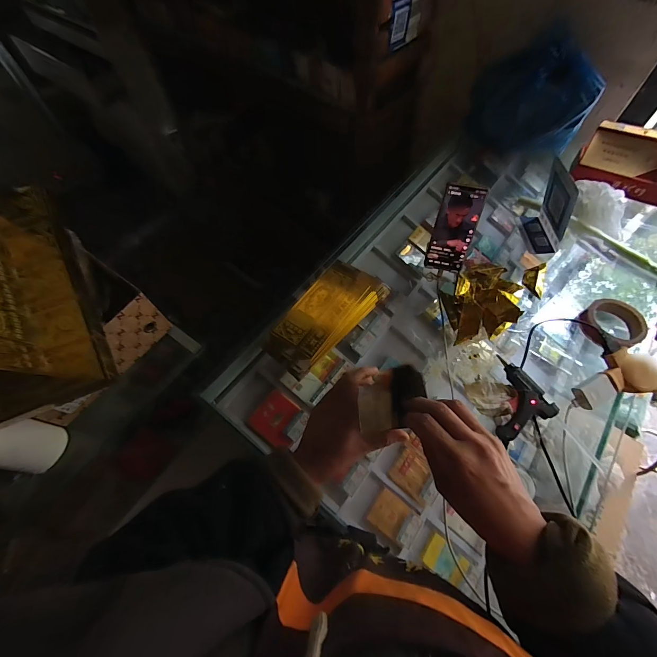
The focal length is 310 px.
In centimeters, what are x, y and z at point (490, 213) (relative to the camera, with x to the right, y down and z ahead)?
(44.7, -31.7, 86.9)

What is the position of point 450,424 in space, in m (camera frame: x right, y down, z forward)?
(0.112, 0.088, 0.290)

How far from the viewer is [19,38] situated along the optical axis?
1599mm

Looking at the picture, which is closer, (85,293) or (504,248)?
(85,293)

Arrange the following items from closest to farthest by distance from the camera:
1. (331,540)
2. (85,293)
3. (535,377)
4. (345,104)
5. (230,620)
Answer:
1. (230,620)
2. (331,540)
3. (85,293)
4. (535,377)
5. (345,104)

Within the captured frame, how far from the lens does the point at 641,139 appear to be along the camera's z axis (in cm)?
71.3

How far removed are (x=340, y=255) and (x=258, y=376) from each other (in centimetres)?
32.9

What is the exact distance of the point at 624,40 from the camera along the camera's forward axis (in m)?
0.729

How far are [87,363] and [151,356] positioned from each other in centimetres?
42.7

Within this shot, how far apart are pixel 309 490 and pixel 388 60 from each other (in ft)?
3.356

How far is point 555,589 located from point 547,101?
36.77 inches

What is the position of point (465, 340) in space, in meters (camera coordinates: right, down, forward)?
(0.255, 0.023, 0.585)

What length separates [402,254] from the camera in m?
0.748

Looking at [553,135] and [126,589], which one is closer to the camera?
[126,589]

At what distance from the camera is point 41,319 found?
438 mm

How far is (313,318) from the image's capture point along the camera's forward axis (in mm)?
594

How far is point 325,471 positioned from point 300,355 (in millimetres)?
234

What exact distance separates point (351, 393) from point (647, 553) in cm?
146.8

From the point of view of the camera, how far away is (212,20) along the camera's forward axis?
116.6 centimetres

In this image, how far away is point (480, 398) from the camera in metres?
0.543

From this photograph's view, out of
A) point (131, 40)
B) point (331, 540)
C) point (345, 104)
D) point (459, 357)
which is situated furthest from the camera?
point (131, 40)

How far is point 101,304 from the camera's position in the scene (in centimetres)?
57.1

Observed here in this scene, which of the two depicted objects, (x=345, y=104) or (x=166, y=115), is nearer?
(x=345, y=104)
